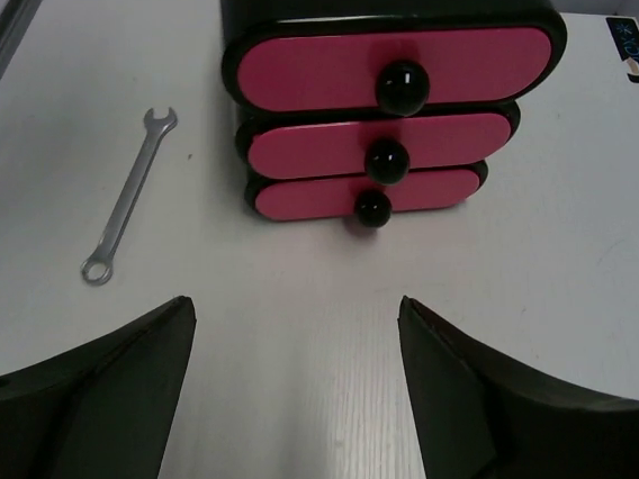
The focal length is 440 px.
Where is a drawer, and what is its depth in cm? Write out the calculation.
Position in the image: (289, 151)
Opposite edges: (240, 150), (511, 135)
Size in pixels = sqrt((511 - 240)**2 + (150 - 135)**2) = 271 px
Real size ~ 18.5 cm
Depth = focal length * real size / size in pixels = 440 * 18.5 / 271 = 30.0 cm
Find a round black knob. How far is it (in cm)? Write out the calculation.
Position in the image: (402, 83)
Opposite edges: (402, 61), (402, 115)
Size in pixels = 115 - 61 = 54 px
Real size ~ 2.8 cm
Depth = focal length * real size / size in pixels = 440 * 2.8 / 54 = 22.8 cm
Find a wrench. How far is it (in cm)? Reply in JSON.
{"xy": [97, 269], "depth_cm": 35.1}
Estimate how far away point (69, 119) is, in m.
0.419
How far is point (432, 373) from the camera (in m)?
0.109
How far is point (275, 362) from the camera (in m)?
0.323
